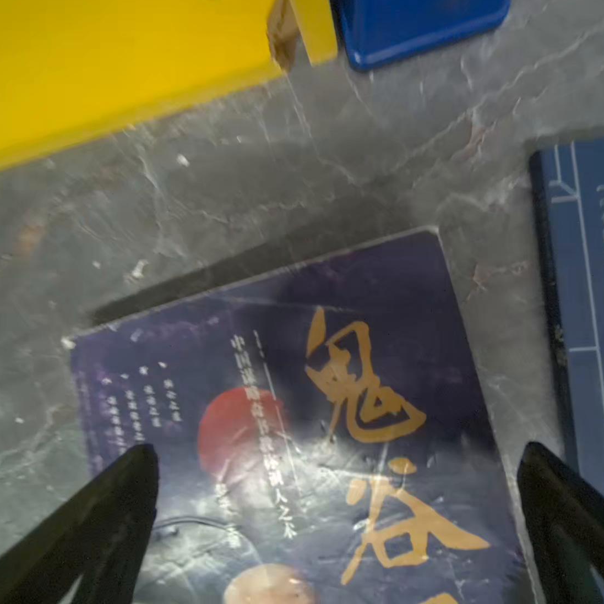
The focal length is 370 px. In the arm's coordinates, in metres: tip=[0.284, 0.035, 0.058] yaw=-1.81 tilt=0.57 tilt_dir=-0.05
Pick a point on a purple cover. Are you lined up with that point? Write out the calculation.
Purple cover: pixel (297, 385)
Spot straight below the gripper: (351, 435)
Error right in the picture ≈ -0.019 m
Error up in the picture ≈ 0.015 m
Picture right, in the arm's axes = (cos(yaw), sin(yaw)) = (cos(-1.81), sin(-1.81)) = (-0.237, -0.972)
Picture up, in the arm's axes = (-sin(yaw), cos(yaw)) = (0.972, -0.237)
Move = error right × picture right + error up × picture up = -0.019 × (-0.237, -0.972) + 0.015 × (0.972, -0.237) = (0.019, 0.015) m
Goal = tip + move = (0.284, 0.035) + (0.019, 0.015) = (0.303, 0.050) m
Length of the move = √(0.019² + 0.015²) = 0.024 m
Lined up (within 0.02 m)? 0.024 ≥ 0.02, so no
